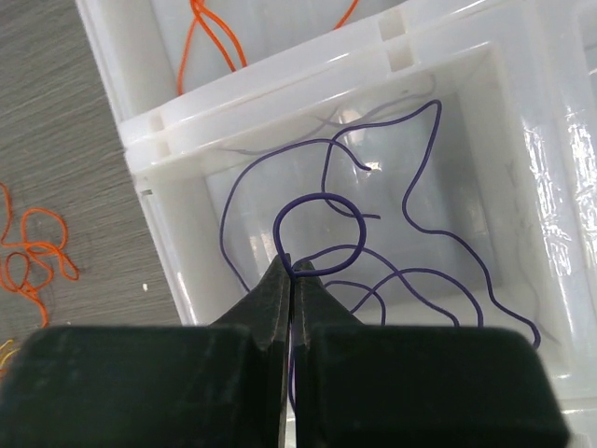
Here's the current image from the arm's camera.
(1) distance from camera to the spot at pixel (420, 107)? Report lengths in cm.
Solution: 17.6 centimeters
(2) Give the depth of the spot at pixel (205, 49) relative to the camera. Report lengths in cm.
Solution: 20.5 centimeters
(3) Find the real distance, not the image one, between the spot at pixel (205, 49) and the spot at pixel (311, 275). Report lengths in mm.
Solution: 154 millimeters
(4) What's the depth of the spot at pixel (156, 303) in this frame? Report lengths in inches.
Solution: 9.8 inches
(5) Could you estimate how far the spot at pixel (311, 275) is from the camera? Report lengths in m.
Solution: 0.121 meters
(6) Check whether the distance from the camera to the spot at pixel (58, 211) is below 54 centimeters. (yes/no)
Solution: yes
